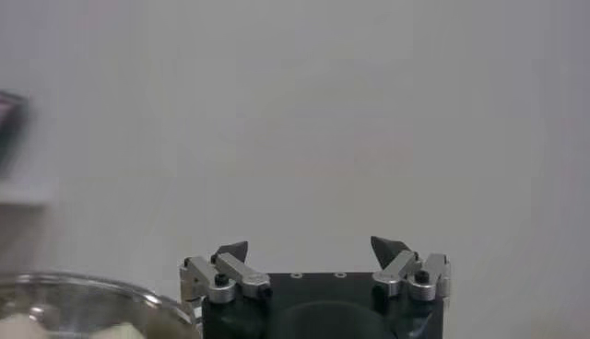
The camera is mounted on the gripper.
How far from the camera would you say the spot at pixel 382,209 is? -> 548 mm
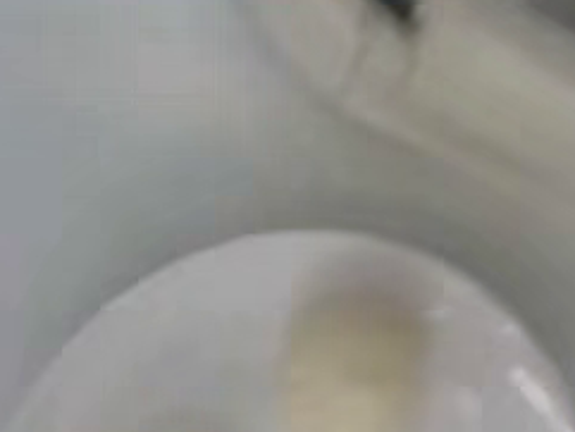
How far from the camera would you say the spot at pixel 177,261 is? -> 417 mm
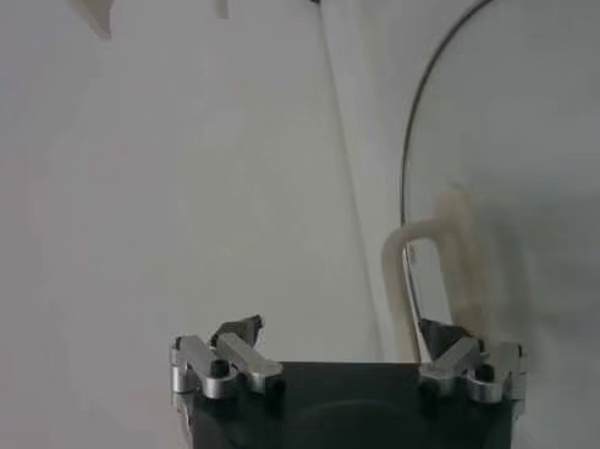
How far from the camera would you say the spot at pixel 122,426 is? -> 478 mm
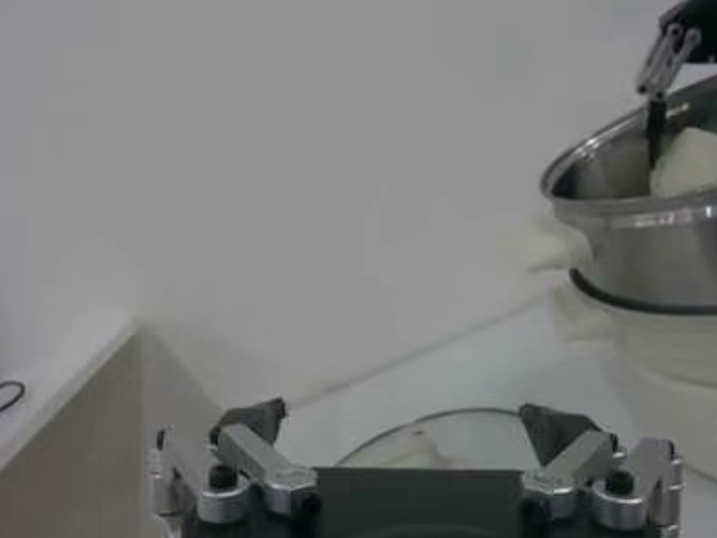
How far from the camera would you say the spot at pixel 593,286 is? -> 418 mm
